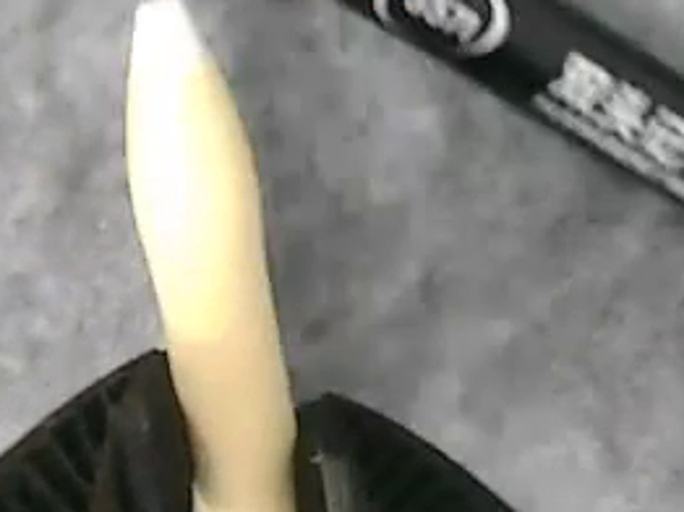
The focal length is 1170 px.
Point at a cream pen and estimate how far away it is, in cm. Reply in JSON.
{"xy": [197, 197], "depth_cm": 10.5}
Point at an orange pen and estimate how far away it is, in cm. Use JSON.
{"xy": [460, 22], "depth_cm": 9.8}
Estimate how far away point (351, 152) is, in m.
0.12
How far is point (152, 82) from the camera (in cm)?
10.5
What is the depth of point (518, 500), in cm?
13.4
